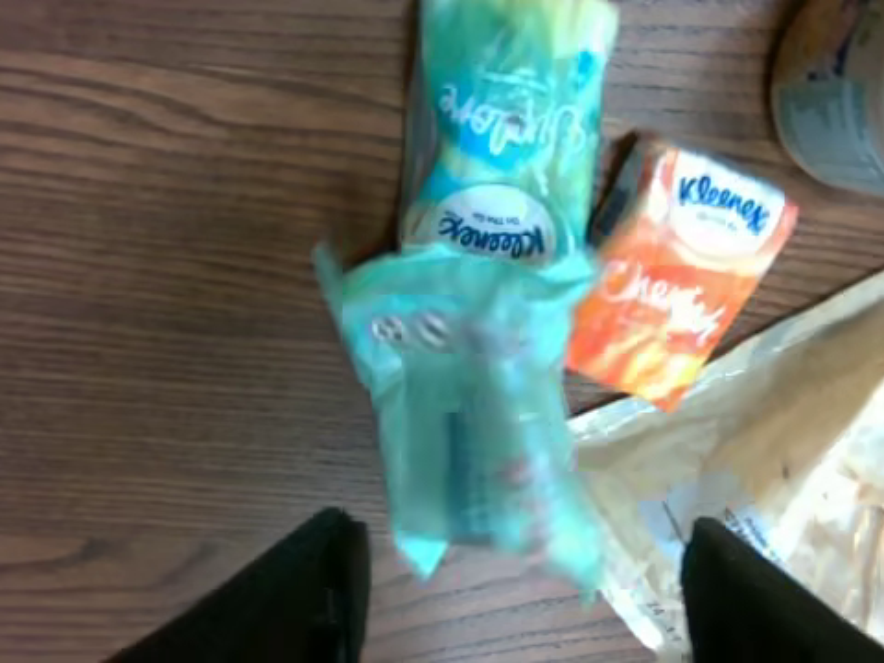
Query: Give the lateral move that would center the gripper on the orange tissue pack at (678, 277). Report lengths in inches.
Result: Right: 1.8 inches
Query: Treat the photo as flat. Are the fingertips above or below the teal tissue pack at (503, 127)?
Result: Below
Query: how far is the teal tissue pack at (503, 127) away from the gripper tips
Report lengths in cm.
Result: 10.5 centimeters
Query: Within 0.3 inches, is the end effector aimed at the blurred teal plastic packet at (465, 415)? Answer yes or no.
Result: No
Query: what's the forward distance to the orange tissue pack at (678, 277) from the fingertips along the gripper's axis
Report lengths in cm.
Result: 9.2 centimeters
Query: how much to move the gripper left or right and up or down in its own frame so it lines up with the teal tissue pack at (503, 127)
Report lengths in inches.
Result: Left: 0.2 inches; up: 2.0 inches
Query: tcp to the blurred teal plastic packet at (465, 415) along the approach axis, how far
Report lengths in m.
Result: 0.058 meters
